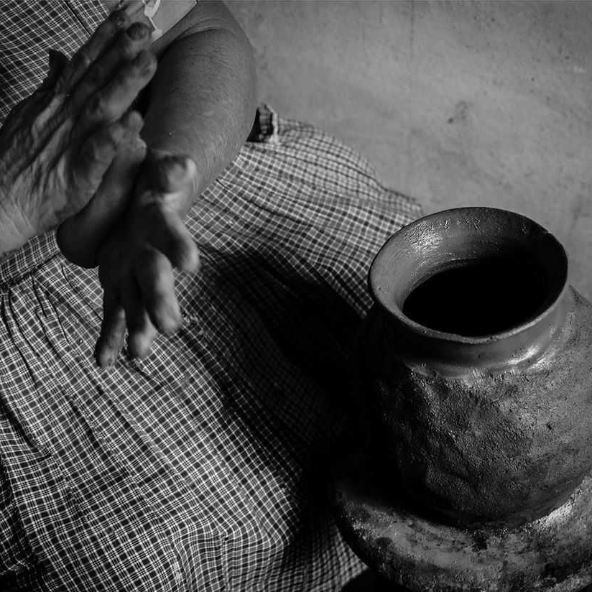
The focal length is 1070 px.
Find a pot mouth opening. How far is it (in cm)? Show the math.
Position in the image: (470, 275)
Edge pixels: (369, 279), (566, 269)
Apparent size = √((566 − 369)² + (279 − 269)²) = 197 px
Real size ≈ 16.9 cm
Depth = focal length × real size ÷ apparent size = 1070 × 16.9 ÷ 197 = 91.8 cm
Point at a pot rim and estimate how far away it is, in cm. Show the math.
Position in the image: (453, 337)
Edge pixels: (367, 278), (567, 287)
Apparent size = √((567 − 367)² + (287 − 278)²) = 200 px
Real size ≈ 15.4 cm
Depth = focal length × real size ÷ apparent size = 1070 × 15.4 ÷ 200 = 82.4 cm
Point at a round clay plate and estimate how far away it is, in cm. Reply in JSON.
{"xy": [497, 547], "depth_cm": 90.0}
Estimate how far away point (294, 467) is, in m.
1.02
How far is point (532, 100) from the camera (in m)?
1.22
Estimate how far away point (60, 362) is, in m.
1.01
